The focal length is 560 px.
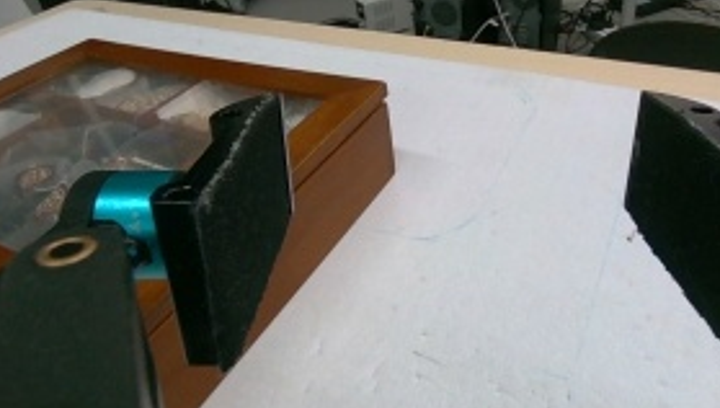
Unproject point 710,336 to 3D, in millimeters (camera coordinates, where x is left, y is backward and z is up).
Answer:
(-148, -227, -56)

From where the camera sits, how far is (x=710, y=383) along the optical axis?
212 mm

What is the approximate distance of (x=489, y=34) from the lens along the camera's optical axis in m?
1.68

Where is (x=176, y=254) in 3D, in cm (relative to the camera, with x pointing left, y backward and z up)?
(2.5, -8.0, -0.7)

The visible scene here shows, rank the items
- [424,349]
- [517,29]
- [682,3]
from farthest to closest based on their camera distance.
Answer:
[682,3] → [517,29] → [424,349]

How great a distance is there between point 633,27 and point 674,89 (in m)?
0.65

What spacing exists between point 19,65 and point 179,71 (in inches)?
11.67

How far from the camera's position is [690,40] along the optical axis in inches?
34.87

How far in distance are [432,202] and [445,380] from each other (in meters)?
0.12

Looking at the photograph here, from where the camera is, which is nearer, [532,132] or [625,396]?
[625,396]

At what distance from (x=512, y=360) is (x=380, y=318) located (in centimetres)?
6.3

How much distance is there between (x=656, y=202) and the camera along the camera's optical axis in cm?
9.9

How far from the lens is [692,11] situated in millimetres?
1933

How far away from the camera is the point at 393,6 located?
2084 mm

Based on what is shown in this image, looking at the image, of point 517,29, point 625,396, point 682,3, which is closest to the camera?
point 625,396

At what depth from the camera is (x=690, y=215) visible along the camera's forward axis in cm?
8.8

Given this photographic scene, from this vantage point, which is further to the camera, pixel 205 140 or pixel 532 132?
pixel 532 132

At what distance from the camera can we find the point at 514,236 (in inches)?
11.49

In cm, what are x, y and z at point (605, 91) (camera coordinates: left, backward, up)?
(-17.9, -38.8, 8.2)

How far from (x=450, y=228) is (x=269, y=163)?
0.21m

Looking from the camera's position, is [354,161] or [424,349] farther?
[354,161]

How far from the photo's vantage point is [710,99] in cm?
38.4

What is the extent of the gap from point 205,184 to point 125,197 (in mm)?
15
